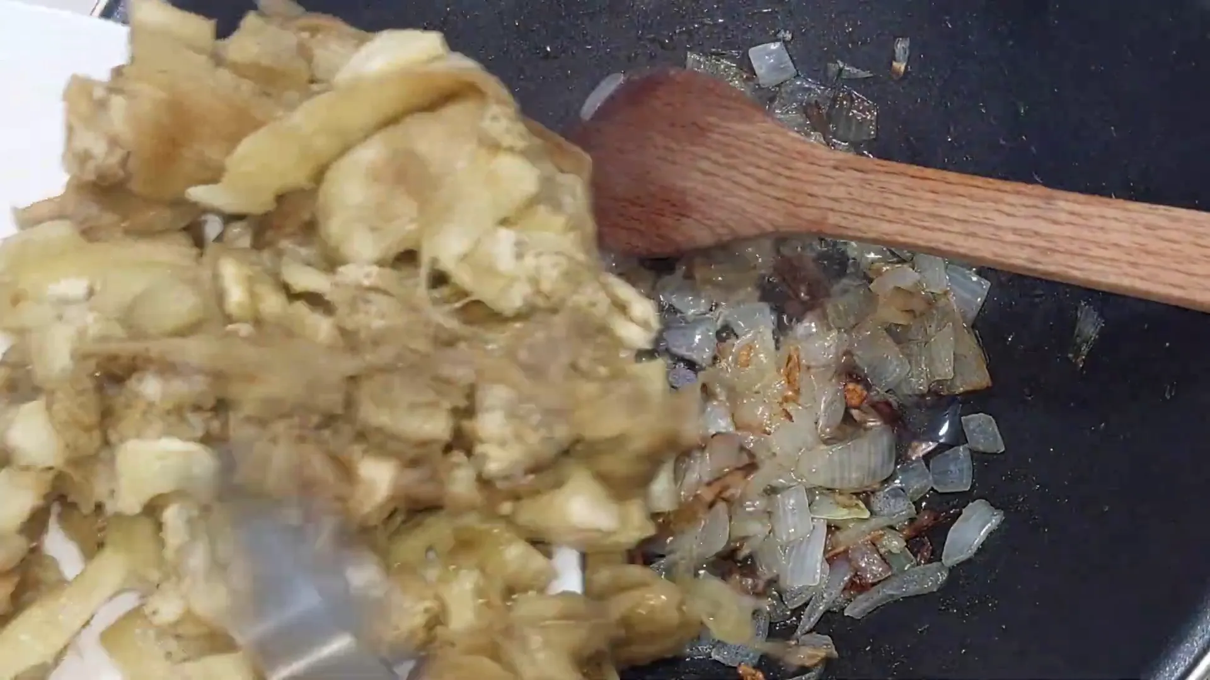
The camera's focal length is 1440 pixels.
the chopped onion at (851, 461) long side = 21 mm.
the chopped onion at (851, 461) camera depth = 303 mm.
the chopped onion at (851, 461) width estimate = 10 mm.
